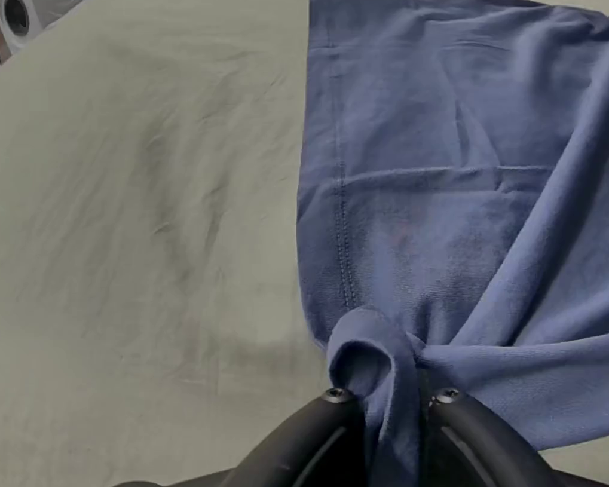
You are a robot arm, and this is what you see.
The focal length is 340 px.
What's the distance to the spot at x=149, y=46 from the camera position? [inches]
11.4 in
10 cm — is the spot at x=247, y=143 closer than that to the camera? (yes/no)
no
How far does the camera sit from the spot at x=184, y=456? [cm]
10.2 cm
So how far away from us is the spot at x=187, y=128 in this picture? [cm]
19.0 cm
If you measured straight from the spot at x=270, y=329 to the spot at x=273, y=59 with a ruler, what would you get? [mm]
191 mm
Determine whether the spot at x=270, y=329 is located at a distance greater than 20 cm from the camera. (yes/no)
no
